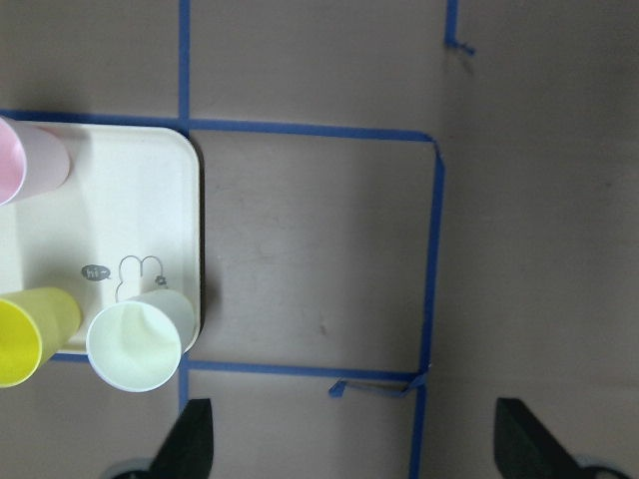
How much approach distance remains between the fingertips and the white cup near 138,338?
26.7 cm ahead.
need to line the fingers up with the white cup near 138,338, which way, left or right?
I'd say left.
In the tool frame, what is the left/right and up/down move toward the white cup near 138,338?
It's 18.7 cm to the left and 6.5 cm down.
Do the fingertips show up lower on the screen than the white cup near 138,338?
Yes.
